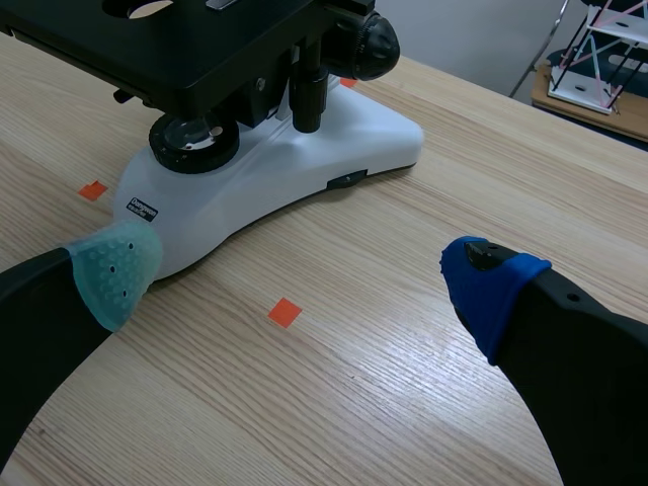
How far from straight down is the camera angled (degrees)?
34
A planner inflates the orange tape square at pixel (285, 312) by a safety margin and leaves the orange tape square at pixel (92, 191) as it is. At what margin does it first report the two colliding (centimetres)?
20
